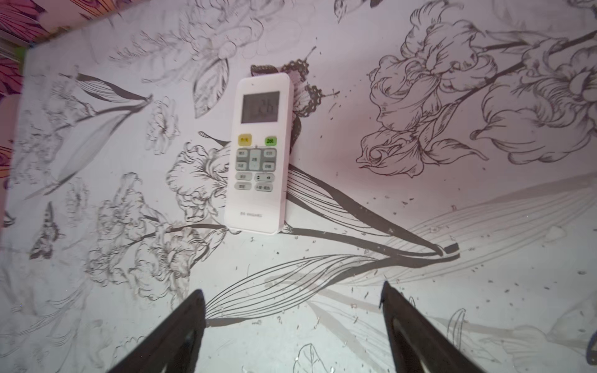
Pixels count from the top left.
Query: Tool tip moves 250 millimetres along its heading. Still short of the face-up remote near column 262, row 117 afterwards? Return a boolean.
Result: False
Query: hand lined up w/ the face-up remote to within 30 millimetres? Return a boolean.
Result: False
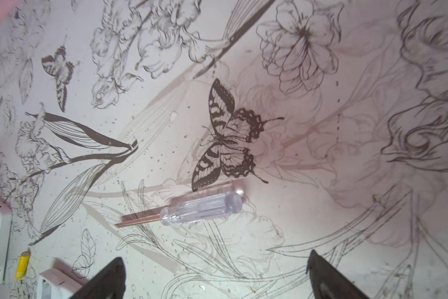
Query: Tool tip moves 100 millimetres along its heading. Still short of the screwdriver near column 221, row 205 afterwards? Return a boolean.
Result: False
